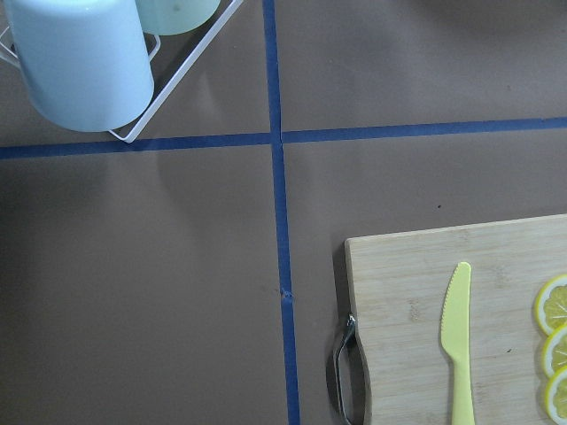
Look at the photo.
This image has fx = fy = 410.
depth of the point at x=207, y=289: 34.4 centimeters.
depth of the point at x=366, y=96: 35.5 centimeters.
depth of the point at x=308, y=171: 35.1 centimeters.
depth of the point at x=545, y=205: 35.9 centimeters.
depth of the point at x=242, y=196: 34.8 centimeters.
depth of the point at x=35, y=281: 33.6 centimeters.
